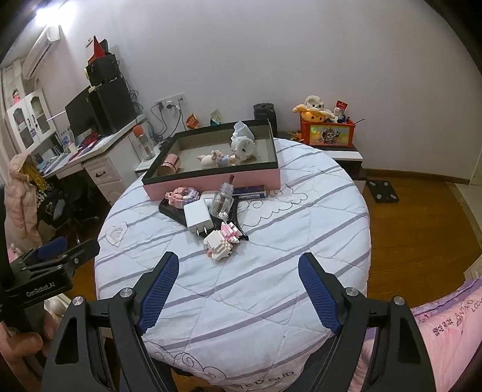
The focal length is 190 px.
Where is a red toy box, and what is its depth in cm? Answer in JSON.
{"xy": [328, 131], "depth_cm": 93.2}
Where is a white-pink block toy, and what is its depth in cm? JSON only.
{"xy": [221, 242], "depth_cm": 25.3}
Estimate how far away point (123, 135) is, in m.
1.040
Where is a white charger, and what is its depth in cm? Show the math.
Position in the image: (197, 216)
Edges: (186, 219), (209, 212)
Size in the image = √((209 − 186)² + (219 − 212)²) = 24 px
Real size ≈ 3.9 cm
Depth = focal length × real size / size in the image = 190 × 3.9 / 24 = 30.9 cm
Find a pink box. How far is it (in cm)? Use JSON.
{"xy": [210, 184], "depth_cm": 35.0}
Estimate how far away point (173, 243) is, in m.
0.297
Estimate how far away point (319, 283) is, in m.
0.082
